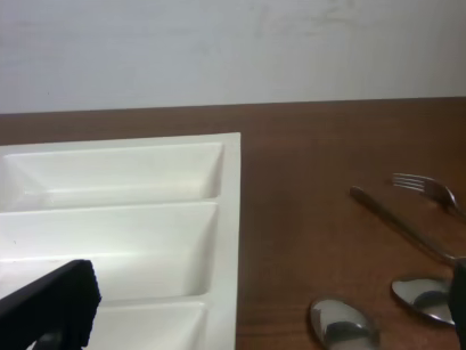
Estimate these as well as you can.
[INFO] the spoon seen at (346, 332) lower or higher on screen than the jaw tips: lower
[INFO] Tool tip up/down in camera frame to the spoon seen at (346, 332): down
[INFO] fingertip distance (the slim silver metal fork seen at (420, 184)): 358 mm
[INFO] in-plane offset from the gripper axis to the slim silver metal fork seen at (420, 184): right 167 mm / down 140 mm
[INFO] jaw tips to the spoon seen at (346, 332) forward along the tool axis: 112 mm
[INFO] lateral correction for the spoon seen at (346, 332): right
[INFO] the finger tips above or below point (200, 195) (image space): below
